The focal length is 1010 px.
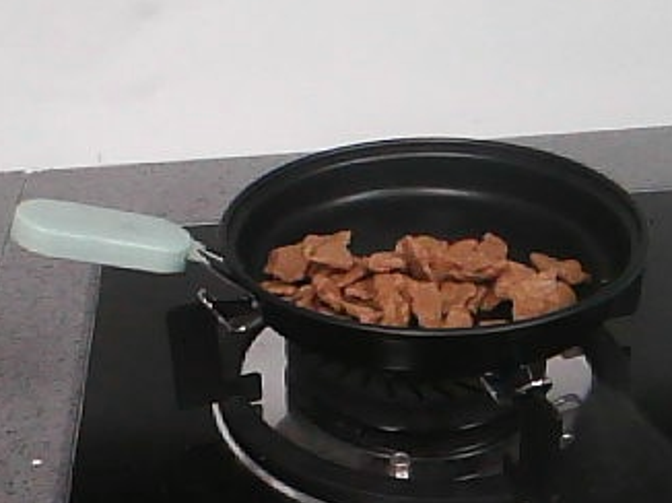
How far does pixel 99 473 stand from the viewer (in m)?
0.407

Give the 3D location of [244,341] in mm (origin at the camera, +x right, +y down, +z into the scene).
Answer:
(-40, 40, 443)

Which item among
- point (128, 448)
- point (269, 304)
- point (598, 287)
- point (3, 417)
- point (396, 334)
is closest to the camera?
point (396, 334)

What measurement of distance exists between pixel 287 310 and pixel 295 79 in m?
0.344

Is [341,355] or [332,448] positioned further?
[332,448]

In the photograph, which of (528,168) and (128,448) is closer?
(128,448)

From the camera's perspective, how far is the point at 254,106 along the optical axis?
0.676 m

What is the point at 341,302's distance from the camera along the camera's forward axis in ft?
1.244

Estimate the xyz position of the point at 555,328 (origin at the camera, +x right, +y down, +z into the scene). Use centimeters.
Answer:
(7.3, 2.6, 34.4)

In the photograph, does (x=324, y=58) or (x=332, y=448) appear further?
(x=324, y=58)

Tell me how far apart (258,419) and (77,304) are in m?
0.159

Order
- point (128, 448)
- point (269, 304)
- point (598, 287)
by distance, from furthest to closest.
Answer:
point (128, 448) > point (598, 287) > point (269, 304)

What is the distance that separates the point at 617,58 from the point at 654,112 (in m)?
0.051

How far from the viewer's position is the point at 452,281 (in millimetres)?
389

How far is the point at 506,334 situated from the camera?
33.6 centimetres

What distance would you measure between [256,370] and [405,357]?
116 millimetres

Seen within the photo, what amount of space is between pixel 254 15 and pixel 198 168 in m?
0.107

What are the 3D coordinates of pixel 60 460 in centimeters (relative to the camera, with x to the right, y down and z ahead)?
(-11.7, 8.9, 42.0)

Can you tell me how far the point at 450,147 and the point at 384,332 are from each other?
0.166 meters

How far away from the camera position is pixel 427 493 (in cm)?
37.7

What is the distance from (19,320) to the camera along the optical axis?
1.689 feet

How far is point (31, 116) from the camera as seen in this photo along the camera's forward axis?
659 millimetres

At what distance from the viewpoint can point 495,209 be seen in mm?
466
